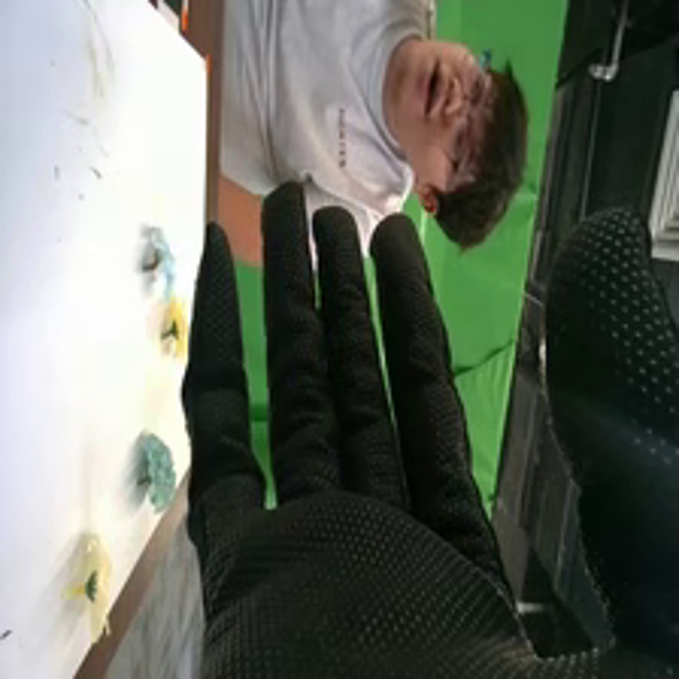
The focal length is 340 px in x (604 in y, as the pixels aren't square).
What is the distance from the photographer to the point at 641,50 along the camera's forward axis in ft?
6.247

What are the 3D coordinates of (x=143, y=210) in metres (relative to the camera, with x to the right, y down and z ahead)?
(-0.176, -0.063, 0.301)

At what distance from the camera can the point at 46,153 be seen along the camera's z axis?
0.649 feet

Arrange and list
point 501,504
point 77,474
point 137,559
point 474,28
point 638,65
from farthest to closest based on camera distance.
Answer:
point 501,504 → point 638,65 → point 474,28 → point 137,559 → point 77,474

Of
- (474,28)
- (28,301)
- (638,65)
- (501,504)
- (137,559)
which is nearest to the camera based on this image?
(28,301)

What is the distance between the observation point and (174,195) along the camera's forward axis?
357 millimetres

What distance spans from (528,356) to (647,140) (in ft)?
3.307

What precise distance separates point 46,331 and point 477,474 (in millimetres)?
1536

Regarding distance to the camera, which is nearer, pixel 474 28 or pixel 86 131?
pixel 86 131

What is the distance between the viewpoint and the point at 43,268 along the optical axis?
7.95 inches

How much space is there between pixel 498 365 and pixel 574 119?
1568 mm

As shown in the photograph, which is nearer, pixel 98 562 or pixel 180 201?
pixel 98 562

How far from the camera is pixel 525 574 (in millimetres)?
2434

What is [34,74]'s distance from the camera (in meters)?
0.187

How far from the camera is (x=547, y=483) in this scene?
2256 mm

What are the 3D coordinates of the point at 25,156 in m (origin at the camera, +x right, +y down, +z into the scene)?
(-0.173, -0.056, 0.185)

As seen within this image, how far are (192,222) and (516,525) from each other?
2.745m

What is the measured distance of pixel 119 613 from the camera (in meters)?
0.309

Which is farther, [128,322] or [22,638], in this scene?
[128,322]

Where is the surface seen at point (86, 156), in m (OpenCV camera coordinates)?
(-0.173, -0.069, 0.229)

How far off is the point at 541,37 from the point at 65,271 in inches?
61.10

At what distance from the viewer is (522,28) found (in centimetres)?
128.5

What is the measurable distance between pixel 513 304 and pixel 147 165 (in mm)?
1414
